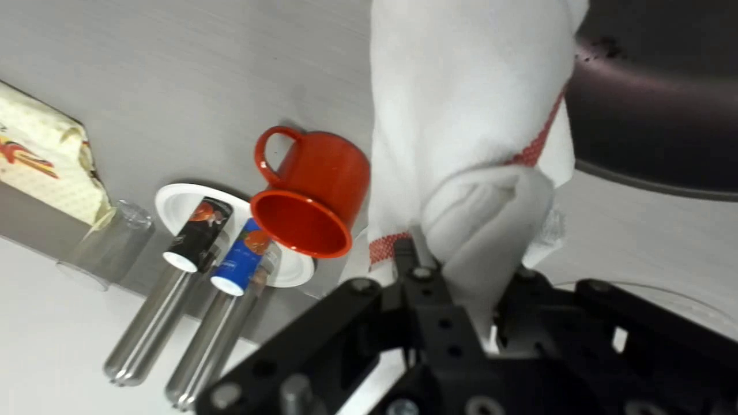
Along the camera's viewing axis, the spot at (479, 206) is 13.3 centimetres out.
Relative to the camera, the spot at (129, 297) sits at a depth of 68.9 centimetres.
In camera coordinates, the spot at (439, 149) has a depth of 13.8 centimetres.
